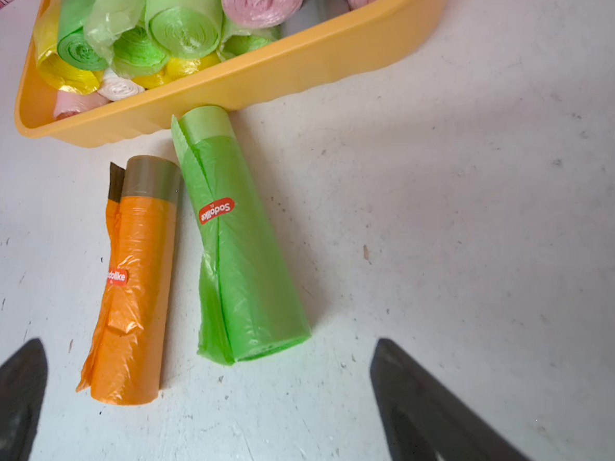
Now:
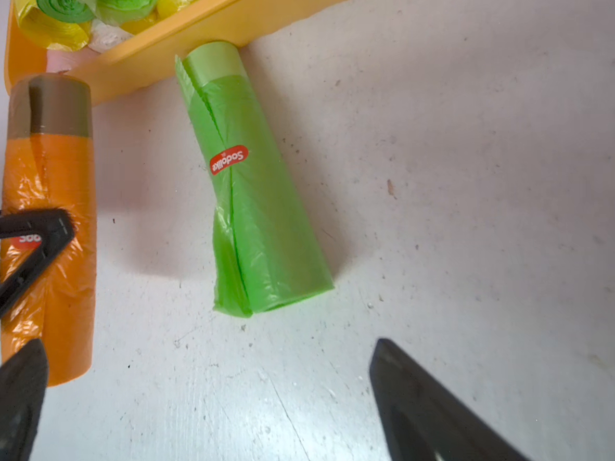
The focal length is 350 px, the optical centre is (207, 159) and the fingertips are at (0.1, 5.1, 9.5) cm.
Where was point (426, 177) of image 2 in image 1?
[397, 246]
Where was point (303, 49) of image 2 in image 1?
[294, 119]
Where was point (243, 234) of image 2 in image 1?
[227, 280]
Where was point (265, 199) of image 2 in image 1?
[250, 251]
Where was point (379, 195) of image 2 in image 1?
[356, 258]
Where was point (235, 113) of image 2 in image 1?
[224, 169]
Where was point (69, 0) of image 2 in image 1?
[87, 50]
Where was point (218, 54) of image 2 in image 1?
[211, 116]
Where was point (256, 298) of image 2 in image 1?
[237, 343]
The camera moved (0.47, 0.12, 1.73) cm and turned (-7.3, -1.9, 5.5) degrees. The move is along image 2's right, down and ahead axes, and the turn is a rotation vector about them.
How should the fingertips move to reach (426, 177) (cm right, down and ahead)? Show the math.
Same point in image 1: (397, 246)
Lens distortion: small
Corrected for the turn = (397, 246) rotated by (7.3, 1.9, -5.5) degrees = (414, 182)
Shift in x = 414 - 426 = -12 px
Pixels from centre = 414 - 207 = 207 px
Depth = (focal length * move right - pixels from centre * move ahead) / shift = (350 * 0.47 - 207 * 1.73) / (-12) = (164.5 - 358.11) / (-12) = -193.61 / (-12) = 16.1 cm
Right of the camera = (x - centre x) * depth / focal length = (426 - 207) * 16.1 / 350 = 10.1 cm
Down from the camera = (y - centre y) * depth / focal length = (177 - 159) * 16.1 / 350 = 0.8 cm
Offset = (right, down, depth) - fingertips = (10.1, 0.8, 16.1) - (0.1, 5.1, 9.5) = (10.0, -4.3, 6.6) cm
Between the fingers? no
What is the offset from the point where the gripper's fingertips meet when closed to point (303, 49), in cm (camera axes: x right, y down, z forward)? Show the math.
Same point in image 1: (294, 119)
Lens distortion: small, but non-square pixels can throw off triangulation
Depth ~ 22.0 cm
Right of the camera ~ 6.0 cm
Down from the camera ~ -6.4 cm
Offset = (right, down, depth) - fingertips = (6.0, -6.4, 22.0) - (0.1, 5.1, 9.5) = (5.9, -11.5, 12.5) cm
Between the fingers? no
